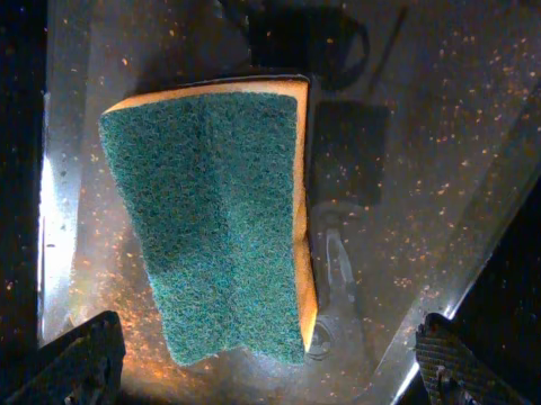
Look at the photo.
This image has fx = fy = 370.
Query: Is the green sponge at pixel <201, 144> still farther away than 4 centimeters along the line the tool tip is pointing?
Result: No
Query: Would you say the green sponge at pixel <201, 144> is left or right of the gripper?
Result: Left
